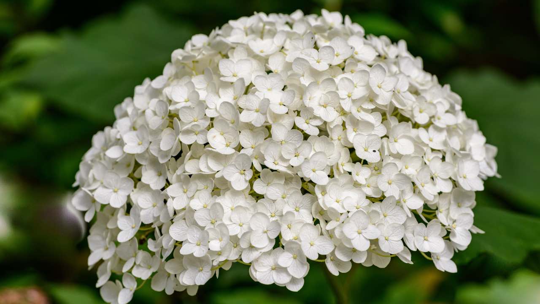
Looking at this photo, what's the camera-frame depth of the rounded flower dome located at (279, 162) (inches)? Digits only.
9.9
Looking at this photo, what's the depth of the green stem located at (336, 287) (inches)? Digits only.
12.0
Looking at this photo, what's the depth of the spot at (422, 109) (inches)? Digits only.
10.9
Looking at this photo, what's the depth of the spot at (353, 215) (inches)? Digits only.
9.6
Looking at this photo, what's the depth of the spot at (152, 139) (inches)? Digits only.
10.5
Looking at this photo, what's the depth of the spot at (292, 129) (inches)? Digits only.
10.2
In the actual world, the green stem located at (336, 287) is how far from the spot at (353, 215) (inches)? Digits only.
2.8
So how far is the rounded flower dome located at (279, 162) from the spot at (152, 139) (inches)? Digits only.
2.1
